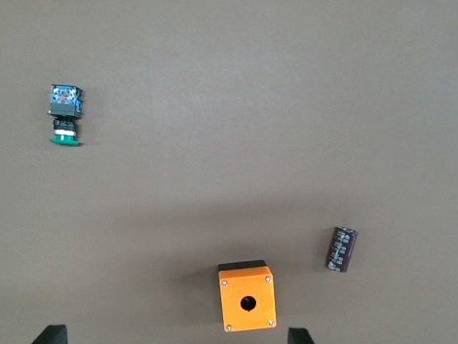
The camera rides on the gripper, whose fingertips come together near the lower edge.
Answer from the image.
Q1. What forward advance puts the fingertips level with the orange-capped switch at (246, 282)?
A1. around 0.337 meters

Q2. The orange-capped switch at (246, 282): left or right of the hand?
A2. right

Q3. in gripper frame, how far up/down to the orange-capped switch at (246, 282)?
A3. 0.090 meters down

